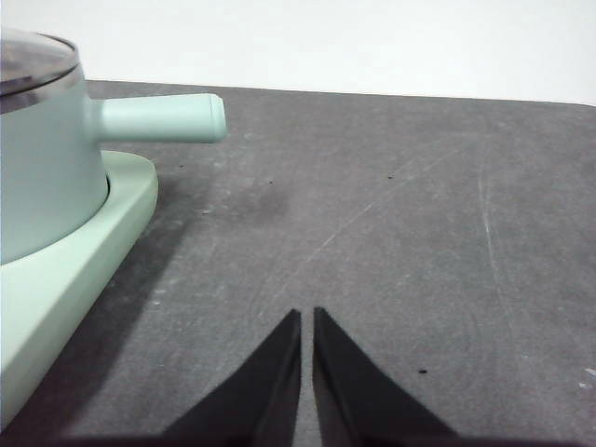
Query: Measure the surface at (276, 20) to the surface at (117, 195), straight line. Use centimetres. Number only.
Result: 46.0
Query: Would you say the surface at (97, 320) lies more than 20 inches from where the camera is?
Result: Nope
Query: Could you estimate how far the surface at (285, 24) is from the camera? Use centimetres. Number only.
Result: 64.3
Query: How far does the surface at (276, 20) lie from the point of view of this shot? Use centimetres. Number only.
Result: 64.0
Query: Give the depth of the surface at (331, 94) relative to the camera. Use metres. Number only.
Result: 0.683
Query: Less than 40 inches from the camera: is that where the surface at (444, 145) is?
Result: Yep
